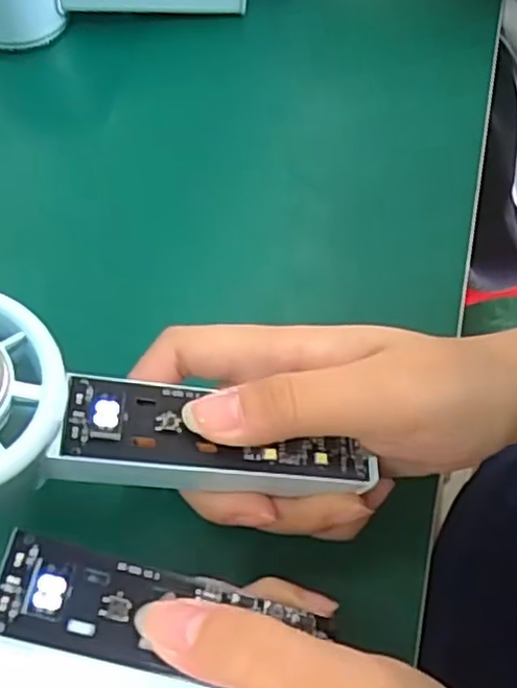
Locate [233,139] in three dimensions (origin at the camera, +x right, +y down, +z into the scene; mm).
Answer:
(-17, -137, 467)

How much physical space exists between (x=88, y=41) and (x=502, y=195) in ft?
1.026

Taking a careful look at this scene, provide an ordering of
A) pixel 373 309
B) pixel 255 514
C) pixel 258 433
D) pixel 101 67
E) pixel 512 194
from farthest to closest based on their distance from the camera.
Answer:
pixel 373 309
pixel 512 194
pixel 101 67
pixel 255 514
pixel 258 433

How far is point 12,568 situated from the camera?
170mm

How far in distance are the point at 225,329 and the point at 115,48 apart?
9.12 inches

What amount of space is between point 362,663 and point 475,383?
8.5 centimetres

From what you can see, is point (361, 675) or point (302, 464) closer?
point (361, 675)

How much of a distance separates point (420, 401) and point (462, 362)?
2.5cm

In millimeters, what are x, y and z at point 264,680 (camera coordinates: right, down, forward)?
(1, 76, 163)

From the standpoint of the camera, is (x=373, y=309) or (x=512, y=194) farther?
(x=373, y=309)

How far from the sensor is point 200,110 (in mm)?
440

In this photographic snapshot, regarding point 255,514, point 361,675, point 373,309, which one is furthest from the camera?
point 373,309

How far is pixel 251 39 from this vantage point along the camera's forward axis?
0.399 metres

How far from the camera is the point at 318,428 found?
7.99 inches

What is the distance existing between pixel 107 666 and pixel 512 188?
1.527 ft

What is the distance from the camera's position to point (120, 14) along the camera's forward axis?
0.370 metres

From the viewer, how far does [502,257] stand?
57.2cm

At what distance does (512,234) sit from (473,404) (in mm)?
373

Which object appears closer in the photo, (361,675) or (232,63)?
(361,675)

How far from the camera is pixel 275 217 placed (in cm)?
52.7

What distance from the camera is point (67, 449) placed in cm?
19.7

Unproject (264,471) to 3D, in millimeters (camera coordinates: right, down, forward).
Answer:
(2, 38, 211)

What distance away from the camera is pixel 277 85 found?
17.15 inches
